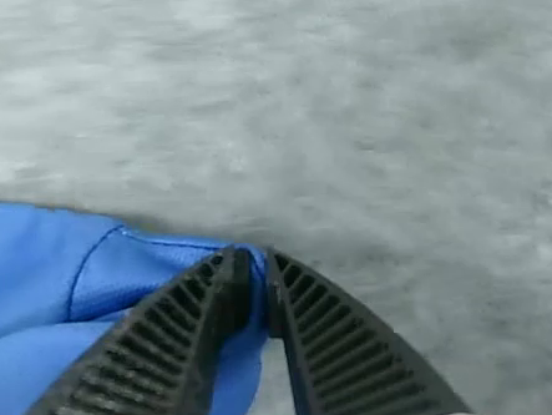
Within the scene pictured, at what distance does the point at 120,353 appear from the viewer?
9.9 centimetres

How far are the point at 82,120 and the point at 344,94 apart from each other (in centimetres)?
7.2

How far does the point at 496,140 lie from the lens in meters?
0.137

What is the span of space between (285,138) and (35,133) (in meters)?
0.070

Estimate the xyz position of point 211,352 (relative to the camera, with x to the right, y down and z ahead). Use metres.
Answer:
(-0.013, 0.028, 0.112)

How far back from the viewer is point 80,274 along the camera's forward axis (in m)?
0.139

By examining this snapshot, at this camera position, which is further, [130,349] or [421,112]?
[421,112]

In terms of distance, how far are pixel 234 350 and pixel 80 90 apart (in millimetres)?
83

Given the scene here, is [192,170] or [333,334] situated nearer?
[333,334]

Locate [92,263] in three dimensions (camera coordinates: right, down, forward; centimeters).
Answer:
(-4.5, 1.4, 14.0)

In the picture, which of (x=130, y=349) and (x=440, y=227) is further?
(x=440, y=227)

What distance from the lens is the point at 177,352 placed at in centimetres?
10.2

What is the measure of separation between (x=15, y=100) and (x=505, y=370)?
14.5cm

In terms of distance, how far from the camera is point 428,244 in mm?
138

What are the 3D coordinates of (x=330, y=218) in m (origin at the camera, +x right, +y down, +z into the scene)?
(0.014, 0.003, 0.142)

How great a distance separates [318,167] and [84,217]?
2.44 inches

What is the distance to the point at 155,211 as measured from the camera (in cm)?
15.1

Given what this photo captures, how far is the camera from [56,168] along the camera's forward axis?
157 mm

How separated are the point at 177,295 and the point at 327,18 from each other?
0.081m

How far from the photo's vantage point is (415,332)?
13.7cm

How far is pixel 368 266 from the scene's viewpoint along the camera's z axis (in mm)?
140
